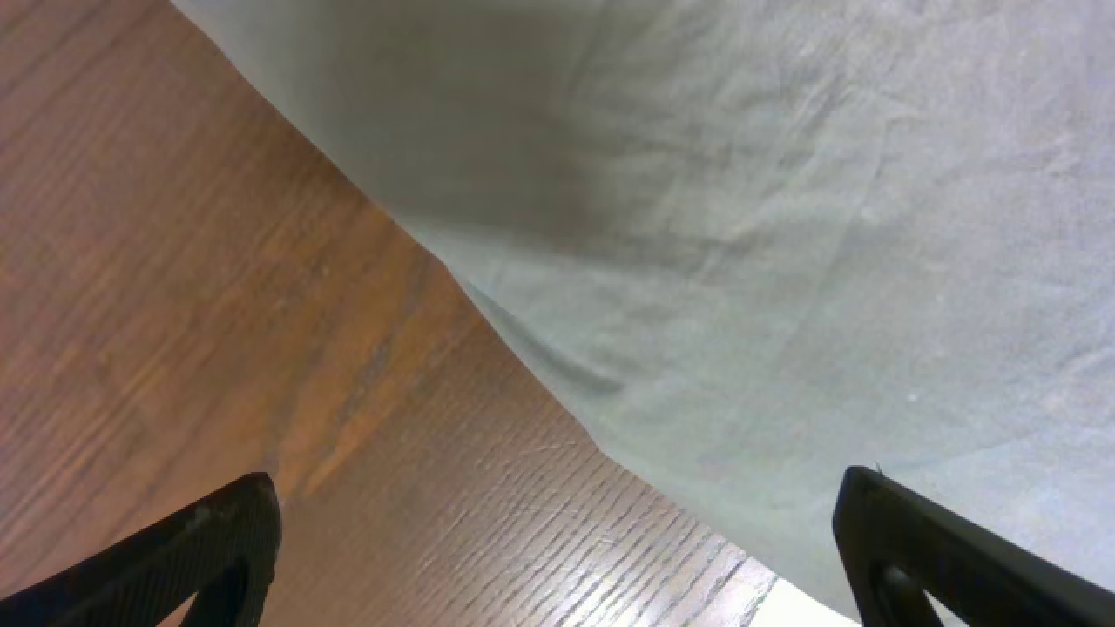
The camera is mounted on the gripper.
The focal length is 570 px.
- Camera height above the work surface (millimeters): 229
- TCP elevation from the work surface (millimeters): 135
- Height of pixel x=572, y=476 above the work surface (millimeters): 0
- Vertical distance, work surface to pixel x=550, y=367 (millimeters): 33
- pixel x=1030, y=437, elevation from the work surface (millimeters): 31
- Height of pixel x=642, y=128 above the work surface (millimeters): 42
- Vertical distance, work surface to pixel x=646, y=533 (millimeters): 0
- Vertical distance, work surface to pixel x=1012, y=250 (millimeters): 29
